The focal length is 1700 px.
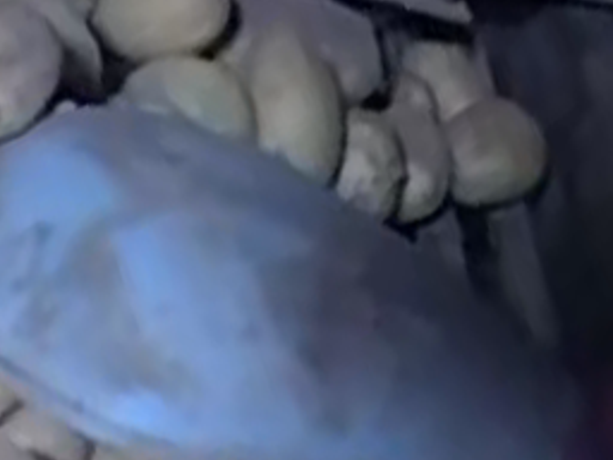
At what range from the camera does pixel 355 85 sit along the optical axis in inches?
27.76

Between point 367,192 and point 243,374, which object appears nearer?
point 243,374

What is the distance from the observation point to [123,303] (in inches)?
17.60

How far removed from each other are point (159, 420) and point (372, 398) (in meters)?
0.064

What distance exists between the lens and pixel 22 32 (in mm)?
485

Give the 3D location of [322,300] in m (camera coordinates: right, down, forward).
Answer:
(0.004, 0.019, 0.470)

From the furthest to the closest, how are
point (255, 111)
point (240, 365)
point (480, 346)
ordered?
point (255, 111) > point (480, 346) > point (240, 365)

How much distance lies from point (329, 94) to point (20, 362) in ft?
0.878

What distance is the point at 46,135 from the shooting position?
49.6 centimetres

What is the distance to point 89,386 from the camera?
17.41 inches

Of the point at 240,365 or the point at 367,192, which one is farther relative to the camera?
the point at 367,192

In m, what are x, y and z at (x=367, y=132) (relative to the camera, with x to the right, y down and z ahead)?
(0.024, -0.038, 0.686)

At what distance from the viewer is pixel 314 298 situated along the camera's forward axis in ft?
1.536

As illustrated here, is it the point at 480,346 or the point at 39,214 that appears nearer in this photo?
the point at 39,214

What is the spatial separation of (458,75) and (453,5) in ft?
0.133

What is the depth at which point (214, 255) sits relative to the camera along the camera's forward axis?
1.501 feet

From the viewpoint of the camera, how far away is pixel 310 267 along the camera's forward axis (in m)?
0.474

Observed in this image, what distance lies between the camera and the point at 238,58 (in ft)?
2.219

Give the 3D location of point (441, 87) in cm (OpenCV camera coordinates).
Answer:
(6.3, -6.6, 81.4)

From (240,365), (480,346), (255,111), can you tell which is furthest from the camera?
(255,111)

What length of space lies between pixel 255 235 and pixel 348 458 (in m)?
0.067

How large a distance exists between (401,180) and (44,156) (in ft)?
0.788

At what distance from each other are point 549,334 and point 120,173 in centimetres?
29.8
